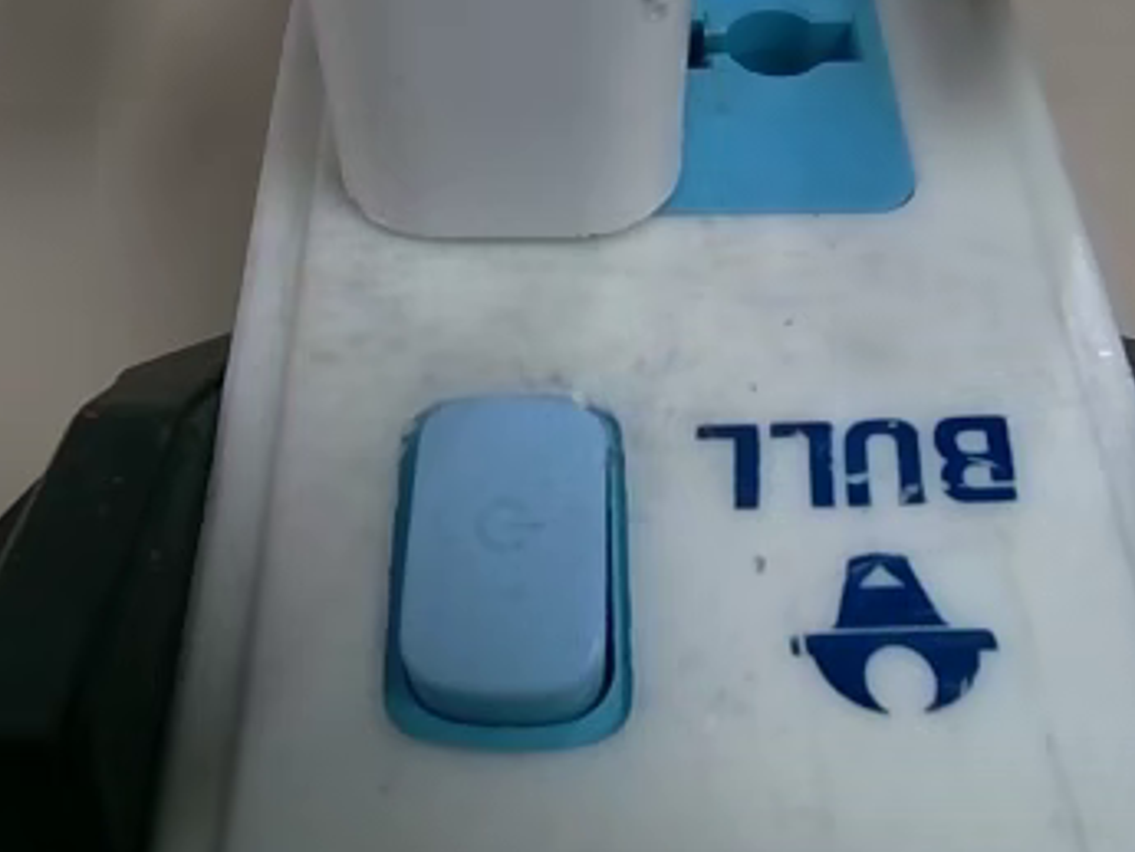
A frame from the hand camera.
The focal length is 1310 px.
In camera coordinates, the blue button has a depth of 69 millimeters.
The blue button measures 11 millimeters across.
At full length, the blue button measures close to 18 millimeters.
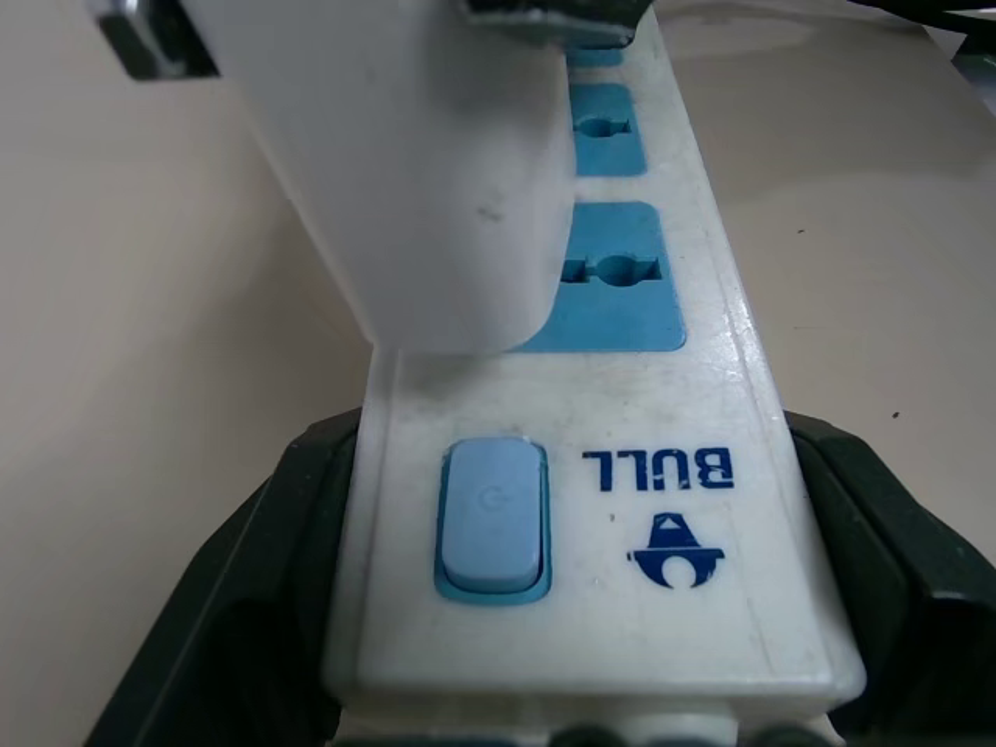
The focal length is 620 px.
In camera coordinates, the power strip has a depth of 74 millimeters.
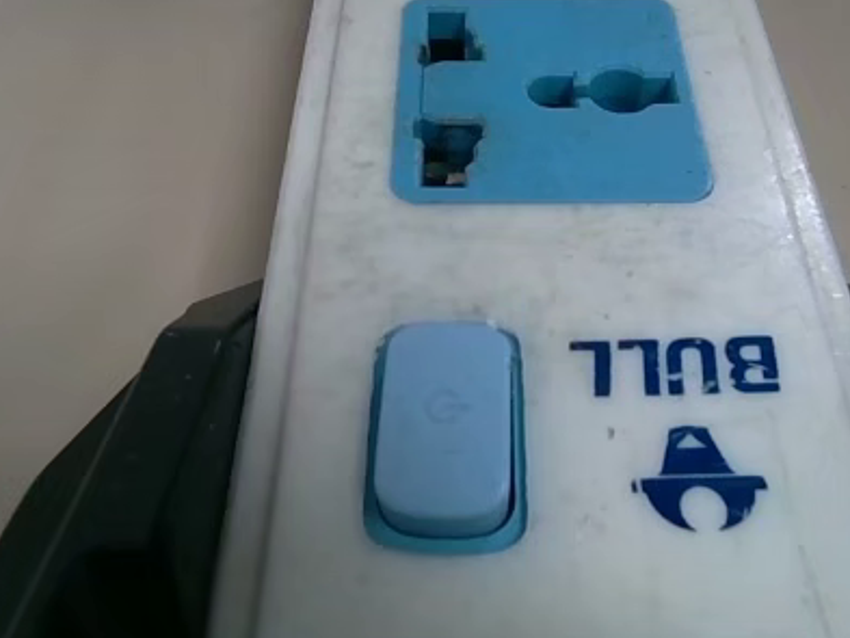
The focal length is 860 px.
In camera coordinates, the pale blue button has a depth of 67 millimeters.
